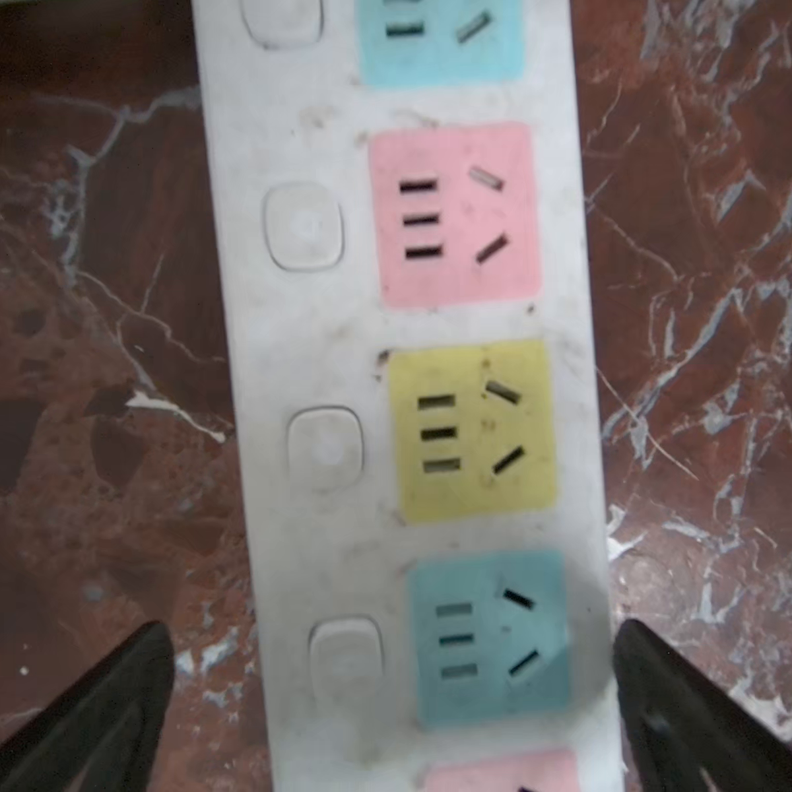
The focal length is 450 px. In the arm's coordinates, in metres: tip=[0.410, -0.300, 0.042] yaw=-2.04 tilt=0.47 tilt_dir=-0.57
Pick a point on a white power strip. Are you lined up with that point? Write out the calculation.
White power strip: at (393, 138)
Where the gripper would land: (390, 649)
Gap right in the image ~ 0.001 m
Gap up in the image ~ 0.099 m
Image right, in the arm's axes = (cos(yaw), sin(yaw)) = (cos(-2.04), sin(-2.04)) = (-0.452, -0.892)
Image up, in the arm's axes = (-sin(yaw), cos(yaw)) = (0.892, -0.452)
Move = gap right * image right + gap up * image up = 0.001 * (-0.452, -0.892) + 0.099 * (0.892, -0.452) = (0.088, -0.046) m
Target = tip + move = (0.410, -0.300) + (0.088, -0.046) = (0.498, -0.346) m
Distance to move = sqrt(0.088**2 + (-0.046)**2) = 0.099 m
Lined up (within 0.02 m)? 0.099 >= 0.02, so no
